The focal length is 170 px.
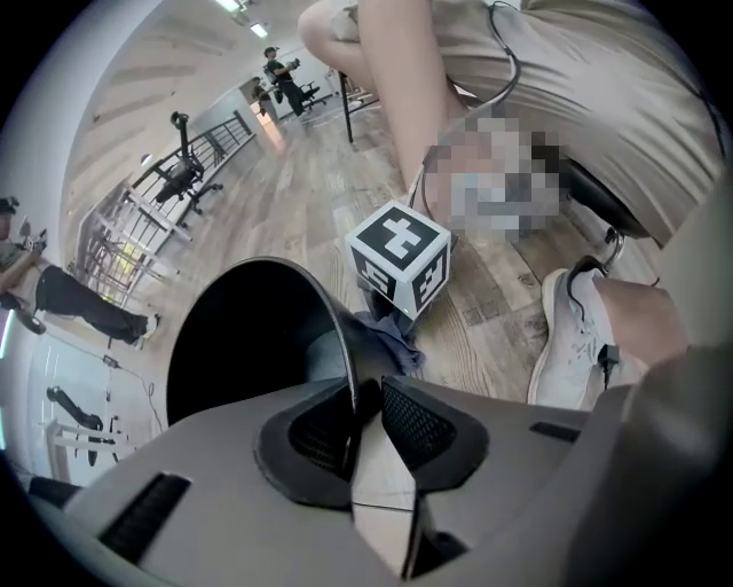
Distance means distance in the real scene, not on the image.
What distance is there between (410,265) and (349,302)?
0.873ft

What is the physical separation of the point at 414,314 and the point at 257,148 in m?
3.070

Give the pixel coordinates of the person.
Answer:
(395, 102)

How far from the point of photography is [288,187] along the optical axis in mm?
740

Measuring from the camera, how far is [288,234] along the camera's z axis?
1.839 ft

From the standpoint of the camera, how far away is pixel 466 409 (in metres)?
0.054

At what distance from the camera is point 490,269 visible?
315mm

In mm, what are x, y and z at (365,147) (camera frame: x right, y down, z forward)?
(-10, -732, 713)

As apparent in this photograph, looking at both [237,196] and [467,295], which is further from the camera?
[237,196]

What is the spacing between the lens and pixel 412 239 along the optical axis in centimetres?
13.6

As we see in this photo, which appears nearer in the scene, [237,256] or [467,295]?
[467,295]

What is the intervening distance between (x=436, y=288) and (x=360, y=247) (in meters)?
0.089

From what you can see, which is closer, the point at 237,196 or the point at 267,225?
the point at 267,225

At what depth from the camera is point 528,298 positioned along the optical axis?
0.268 meters

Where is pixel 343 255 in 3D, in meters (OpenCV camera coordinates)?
(-0.066, -0.101, 0.446)

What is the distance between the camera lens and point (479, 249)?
0.341 metres

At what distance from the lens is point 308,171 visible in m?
0.756

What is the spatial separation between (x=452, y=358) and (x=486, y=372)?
2.48 inches
